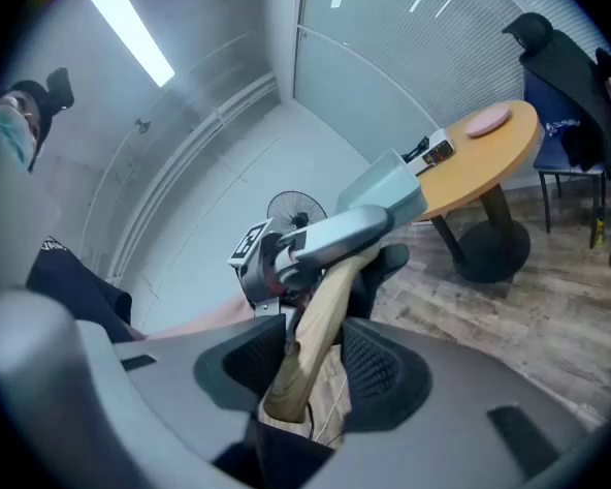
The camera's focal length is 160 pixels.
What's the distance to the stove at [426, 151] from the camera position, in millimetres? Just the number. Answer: 518
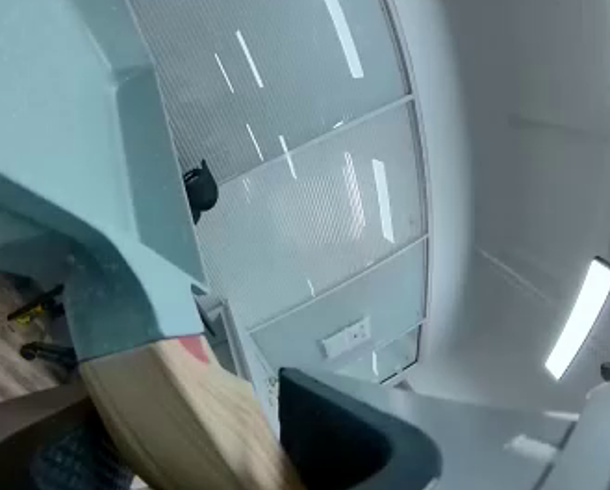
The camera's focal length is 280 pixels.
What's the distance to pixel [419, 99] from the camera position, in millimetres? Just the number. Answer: 1747
